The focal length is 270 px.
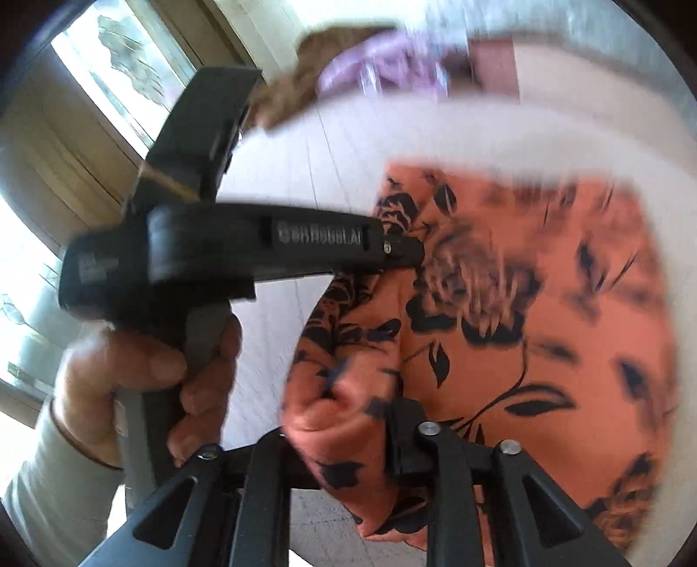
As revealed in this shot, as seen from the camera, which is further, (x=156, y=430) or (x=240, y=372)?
(x=240, y=372)

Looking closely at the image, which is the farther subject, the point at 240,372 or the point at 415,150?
the point at 415,150

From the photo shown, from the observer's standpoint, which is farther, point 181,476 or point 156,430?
point 156,430

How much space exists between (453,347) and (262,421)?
12.4 centimetres

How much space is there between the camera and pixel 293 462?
0.221 ft

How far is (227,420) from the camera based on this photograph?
0.160m

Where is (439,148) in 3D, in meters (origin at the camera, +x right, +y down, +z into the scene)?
(0.098, -0.172, 0.254)

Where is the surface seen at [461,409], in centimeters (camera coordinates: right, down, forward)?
(4.7, 4.6, 10.3)

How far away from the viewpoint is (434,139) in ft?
0.873

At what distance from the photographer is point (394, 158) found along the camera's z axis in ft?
0.872

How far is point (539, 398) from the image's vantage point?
8.8 centimetres

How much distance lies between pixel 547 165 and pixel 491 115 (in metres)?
0.146

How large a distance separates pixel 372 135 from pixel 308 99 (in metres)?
0.256

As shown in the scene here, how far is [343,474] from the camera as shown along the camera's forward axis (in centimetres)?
6.6

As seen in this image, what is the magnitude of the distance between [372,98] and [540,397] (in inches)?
20.92

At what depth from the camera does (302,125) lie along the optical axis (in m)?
0.434

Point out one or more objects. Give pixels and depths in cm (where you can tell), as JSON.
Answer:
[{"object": "pale sleeve", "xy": [57, 493]}, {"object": "window", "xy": [117, 65]}, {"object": "brown garment", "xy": [296, 78], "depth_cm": 43.5}]

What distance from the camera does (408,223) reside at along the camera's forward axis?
14.4 centimetres
